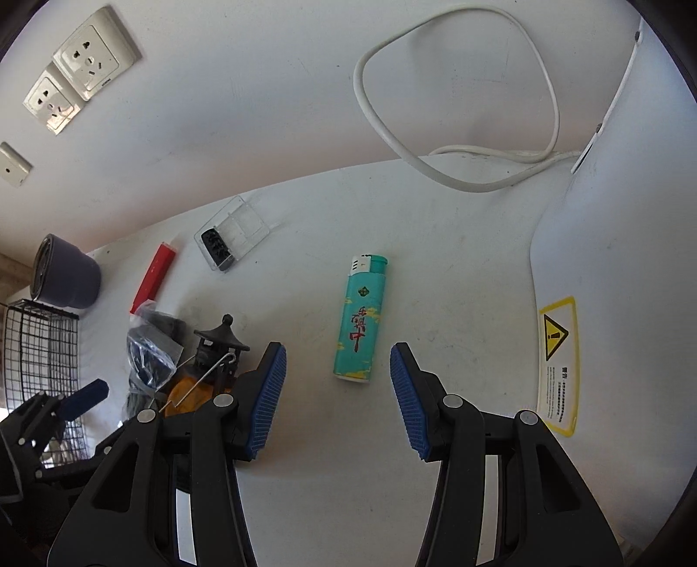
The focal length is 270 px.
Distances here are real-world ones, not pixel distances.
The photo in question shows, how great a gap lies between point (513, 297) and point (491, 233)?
48 mm

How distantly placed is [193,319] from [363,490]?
176 mm

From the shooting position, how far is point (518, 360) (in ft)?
0.463

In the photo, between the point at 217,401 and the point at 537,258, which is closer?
the point at 217,401

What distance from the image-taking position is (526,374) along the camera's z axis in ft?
0.451

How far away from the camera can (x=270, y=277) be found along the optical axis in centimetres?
18.6

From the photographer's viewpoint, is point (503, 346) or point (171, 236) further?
point (171, 236)

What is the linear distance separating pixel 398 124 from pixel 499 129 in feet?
0.457

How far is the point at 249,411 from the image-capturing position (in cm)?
7.3

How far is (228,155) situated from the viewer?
0.283 meters

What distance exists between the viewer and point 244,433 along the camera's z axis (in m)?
0.066

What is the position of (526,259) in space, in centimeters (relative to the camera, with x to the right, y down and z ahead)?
(13.4, -1.7, 15.7)

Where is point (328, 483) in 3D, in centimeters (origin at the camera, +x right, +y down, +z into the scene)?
(-0.6, 13.1, 14.1)

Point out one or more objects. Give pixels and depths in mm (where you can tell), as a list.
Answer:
- teal lighter (361,321): 159 mm
- lantern (204,375): 132 mm
- white cord (435,175)
- large white appliance (610,218)

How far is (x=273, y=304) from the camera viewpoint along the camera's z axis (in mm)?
180

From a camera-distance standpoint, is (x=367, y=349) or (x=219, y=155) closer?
(x=367, y=349)

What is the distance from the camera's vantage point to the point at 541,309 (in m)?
0.137
